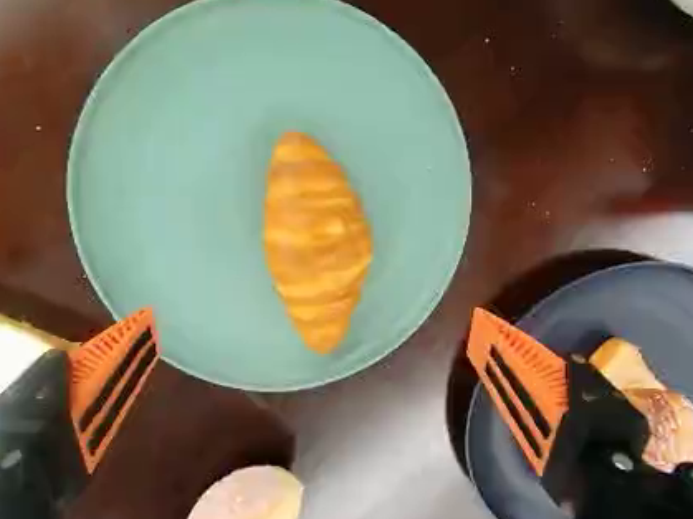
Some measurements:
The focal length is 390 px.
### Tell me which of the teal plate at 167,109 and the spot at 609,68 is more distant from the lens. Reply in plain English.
Between the teal plate at 167,109 and the spot at 609,68, the object deeper in the scene is the spot at 609,68.

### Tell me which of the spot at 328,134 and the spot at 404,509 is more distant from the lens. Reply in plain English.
Between the spot at 328,134 and the spot at 404,509, the object deeper in the scene is the spot at 404,509.

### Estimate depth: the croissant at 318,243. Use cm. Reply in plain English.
The croissant at 318,243 is at a depth of 22.9 cm.

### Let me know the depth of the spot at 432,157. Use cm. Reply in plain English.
Looking through the camera, the spot at 432,157 is about 25.8 cm away.

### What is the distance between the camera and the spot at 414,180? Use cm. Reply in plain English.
The spot at 414,180 lies at roughly 26.1 cm from the camera.

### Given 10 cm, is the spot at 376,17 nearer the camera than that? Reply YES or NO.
NO

